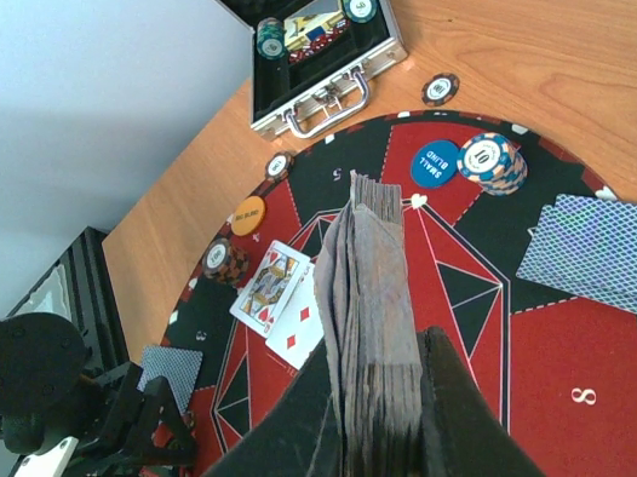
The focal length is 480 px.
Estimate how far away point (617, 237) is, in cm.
31.6
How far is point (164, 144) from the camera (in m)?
0.753
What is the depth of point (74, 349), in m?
0.296
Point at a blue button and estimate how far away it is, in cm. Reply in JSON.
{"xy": [434, 165], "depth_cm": 42.9}
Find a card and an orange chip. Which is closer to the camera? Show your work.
Card: at (258, 306), depth ≈ 46.2 cm
Orange chip: at (248, 216), depth ≈ 53.6 cm
Depths: 46.2 < 53.6
Closer: card
